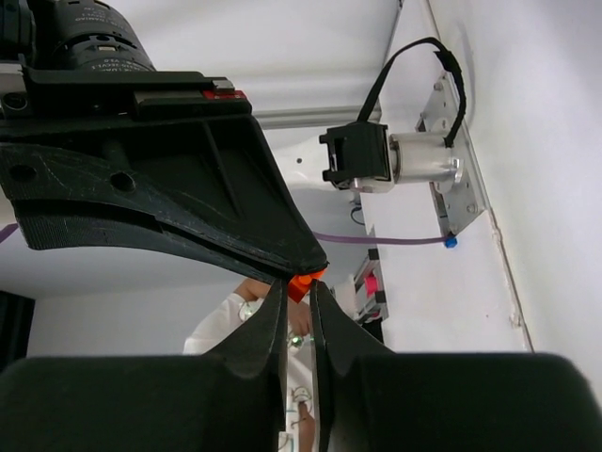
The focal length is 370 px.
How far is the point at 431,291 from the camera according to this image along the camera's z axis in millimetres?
590

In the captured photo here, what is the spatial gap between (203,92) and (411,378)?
0.530 feet

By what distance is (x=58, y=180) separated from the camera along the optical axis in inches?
5.25

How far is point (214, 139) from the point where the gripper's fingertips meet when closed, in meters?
0.075

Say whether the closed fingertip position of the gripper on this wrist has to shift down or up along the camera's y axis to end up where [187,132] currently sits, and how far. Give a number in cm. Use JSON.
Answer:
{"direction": "up", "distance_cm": 6.3}

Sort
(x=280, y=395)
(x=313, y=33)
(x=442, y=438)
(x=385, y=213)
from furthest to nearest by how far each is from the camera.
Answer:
(x=385, y=213) → (x=313, y=33) → (x=280, y=395) → (x=442, y=438)

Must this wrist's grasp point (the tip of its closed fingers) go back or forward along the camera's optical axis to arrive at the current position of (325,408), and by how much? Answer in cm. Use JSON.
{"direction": "back", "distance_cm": 7.5}

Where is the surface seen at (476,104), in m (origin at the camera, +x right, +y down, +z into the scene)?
(0.194, -0.144, 0.422)

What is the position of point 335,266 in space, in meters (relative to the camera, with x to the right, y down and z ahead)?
(0.134, 0.172, 1.815)

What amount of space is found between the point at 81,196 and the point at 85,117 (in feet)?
0.104

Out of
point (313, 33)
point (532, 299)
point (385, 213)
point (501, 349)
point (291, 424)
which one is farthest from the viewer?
point (291, 424)

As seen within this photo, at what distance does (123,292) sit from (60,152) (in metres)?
2.383

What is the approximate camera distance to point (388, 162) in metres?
0.442

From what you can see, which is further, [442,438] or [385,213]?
[385,213]

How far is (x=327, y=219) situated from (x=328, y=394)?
1.509 metres

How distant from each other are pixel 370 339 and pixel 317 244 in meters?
0.066

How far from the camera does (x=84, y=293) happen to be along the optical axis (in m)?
2.227

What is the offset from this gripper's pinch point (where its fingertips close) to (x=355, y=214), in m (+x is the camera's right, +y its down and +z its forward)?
(0.185, -0.085, 1.286)

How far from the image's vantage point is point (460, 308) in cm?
49.1

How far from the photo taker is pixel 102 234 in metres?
0.156

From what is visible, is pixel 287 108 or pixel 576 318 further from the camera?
pixel 287 108

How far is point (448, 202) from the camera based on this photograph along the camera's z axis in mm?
492

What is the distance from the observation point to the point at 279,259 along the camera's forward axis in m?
0.140

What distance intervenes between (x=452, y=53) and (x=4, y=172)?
0.494m

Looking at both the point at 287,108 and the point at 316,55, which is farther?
the point at 287,108

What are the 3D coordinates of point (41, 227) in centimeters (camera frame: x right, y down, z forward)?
(-10.7, -0.1, 14.7)

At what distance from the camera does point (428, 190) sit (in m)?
0.566
